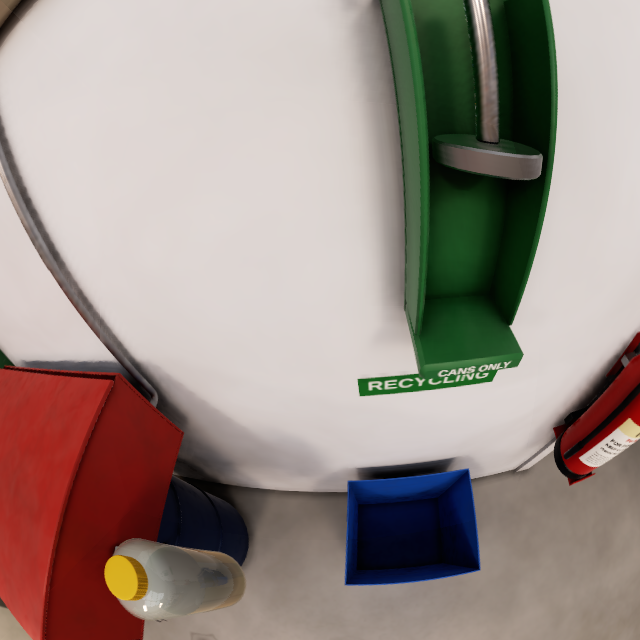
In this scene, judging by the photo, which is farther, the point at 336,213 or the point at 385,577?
the point at 385,577

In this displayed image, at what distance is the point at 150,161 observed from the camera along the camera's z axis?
0.618ft

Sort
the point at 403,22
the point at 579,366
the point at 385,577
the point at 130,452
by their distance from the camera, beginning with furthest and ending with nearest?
the point at 385,577, the point at 579,366, the point at 130,452, the point at 403,22

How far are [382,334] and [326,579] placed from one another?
1.001 meters

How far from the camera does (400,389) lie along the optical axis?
40.4cm

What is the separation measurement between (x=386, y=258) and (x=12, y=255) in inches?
22.34

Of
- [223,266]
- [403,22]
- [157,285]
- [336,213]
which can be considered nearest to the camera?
[403,22]

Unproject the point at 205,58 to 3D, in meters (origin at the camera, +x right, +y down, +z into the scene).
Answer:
(-0.085, -0.195, 0.131)

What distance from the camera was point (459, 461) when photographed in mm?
687

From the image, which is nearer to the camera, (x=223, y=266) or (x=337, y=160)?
(x=337, y=160)

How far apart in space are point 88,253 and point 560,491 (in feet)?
5.165

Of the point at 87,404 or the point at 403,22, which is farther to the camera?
the point at 87,404

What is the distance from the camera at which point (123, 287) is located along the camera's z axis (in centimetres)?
29.2

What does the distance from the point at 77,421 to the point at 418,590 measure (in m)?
1.116

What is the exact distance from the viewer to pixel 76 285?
0.291 meters

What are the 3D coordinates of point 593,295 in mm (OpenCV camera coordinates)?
(374, -33, 252)

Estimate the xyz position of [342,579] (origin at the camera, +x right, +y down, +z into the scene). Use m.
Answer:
(0.081, 0.934, 0.700)

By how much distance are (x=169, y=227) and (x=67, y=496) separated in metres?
0.348

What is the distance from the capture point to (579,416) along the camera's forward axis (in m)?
0.474

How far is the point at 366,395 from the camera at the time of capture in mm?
418

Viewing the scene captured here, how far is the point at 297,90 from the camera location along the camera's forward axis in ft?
0.506

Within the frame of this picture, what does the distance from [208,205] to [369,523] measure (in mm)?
1105

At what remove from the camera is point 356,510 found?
82.3 cm
